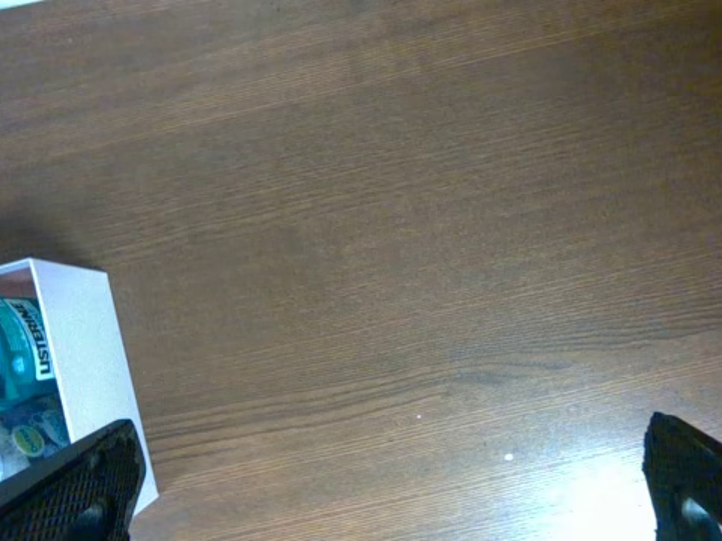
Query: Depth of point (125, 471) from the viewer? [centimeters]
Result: 8.3 cm.
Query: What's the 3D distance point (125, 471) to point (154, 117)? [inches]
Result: 16.3 in.
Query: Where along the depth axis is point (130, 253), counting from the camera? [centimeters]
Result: 41.9 cm.
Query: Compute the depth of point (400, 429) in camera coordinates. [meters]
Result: 0.396 m.
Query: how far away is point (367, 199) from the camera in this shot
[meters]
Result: 0.418 m.
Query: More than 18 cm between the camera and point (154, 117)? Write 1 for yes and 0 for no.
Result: 1
